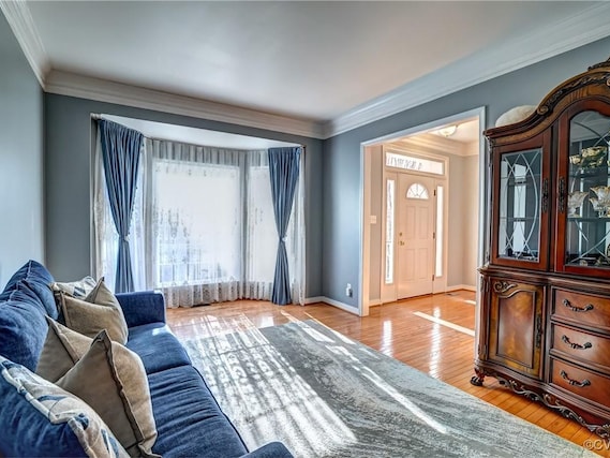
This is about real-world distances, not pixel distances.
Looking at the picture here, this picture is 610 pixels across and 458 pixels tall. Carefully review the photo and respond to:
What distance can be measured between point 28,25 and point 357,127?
133 inches

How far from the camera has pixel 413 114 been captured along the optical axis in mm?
3448

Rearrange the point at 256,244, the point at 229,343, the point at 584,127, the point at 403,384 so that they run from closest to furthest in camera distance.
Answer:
1. the point at 584,127
2. the point at 403,384
3. the point at 229,343
4. the point at 256,244

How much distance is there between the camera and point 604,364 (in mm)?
1791

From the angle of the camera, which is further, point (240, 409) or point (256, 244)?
point (256, 244)

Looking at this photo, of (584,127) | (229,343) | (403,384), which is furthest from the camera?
(229,343)

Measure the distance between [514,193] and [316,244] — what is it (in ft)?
9.89

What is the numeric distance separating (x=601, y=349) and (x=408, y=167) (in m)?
3.88

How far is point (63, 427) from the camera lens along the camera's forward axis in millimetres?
638

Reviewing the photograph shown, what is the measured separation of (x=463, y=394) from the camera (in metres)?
2.29

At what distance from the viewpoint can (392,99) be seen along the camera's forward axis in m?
3.59

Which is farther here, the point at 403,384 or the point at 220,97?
the point at 220,97

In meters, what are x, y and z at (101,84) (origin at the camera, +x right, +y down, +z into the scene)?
(-2.16, -1.54, 3.33)

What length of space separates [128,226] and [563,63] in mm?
4536

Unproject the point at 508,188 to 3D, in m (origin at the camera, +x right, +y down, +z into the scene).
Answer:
(1.56, -0.31, 2.38)

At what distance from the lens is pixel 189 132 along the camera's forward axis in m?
4.05

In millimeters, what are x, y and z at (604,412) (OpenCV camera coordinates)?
(1720, 1054, 1775)

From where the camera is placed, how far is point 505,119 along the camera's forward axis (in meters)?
2.36

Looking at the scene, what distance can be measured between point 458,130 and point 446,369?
150 inches

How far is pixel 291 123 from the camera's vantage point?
4.54m

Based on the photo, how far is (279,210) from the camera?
4883 millimetres

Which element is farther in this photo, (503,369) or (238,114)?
(238,114)

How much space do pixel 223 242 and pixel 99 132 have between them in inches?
86.6
